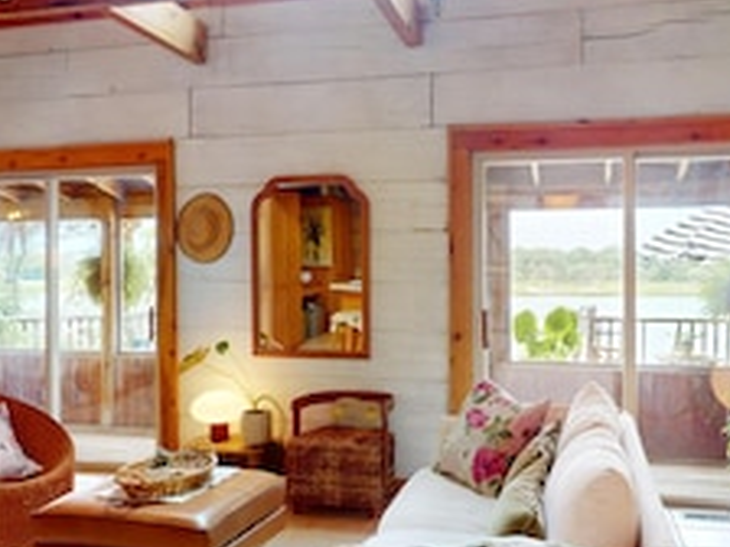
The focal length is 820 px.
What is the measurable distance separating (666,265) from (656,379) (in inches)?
31.4

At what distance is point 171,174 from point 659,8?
9.82 feet

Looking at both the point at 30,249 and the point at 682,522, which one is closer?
the point at 682,522

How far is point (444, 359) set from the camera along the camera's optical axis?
4.69 meters

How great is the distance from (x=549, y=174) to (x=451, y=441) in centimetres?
190

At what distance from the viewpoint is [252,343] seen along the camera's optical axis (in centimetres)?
506

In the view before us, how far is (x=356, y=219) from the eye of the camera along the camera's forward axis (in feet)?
16.1

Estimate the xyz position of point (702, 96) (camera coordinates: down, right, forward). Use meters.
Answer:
(-0.93, 1.81, 4.36)

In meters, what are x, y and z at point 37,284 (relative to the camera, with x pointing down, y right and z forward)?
(0.11, -2.22, 5.80)

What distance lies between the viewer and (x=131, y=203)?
5.71 m

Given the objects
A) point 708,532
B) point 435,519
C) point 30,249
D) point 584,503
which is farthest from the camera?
point 30,249

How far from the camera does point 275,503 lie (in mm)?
3358

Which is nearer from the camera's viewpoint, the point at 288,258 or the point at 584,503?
the point at 584,503

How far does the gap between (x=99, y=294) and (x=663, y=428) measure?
3.96 metres

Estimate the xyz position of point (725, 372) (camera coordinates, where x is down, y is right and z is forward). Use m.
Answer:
(0.55, 1.98, 4.33)

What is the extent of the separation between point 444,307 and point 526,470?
1.83 metres

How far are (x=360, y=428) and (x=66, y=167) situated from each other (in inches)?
101

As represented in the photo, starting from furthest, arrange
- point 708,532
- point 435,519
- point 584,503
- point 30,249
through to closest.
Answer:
point 30,249 > point 708,532 > point 435,519 > point 584,503

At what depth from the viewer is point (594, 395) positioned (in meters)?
3.32

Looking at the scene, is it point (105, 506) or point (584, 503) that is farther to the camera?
point (105, 506)

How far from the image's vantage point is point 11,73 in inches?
221

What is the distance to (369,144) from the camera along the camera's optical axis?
486 centimetres

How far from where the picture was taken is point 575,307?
4.72m
